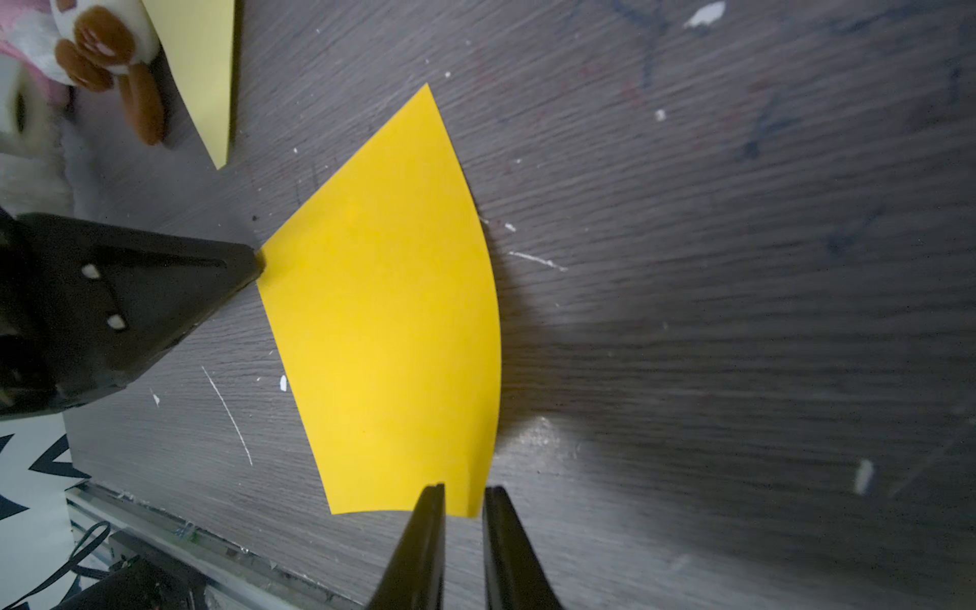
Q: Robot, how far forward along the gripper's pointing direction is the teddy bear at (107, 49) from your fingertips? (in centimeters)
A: 17.4 centimeters.
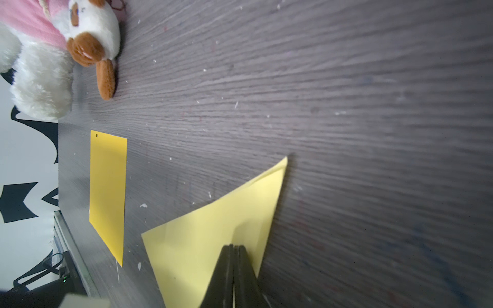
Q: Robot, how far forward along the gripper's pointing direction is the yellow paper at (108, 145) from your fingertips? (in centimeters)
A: 14.6 centimeters.
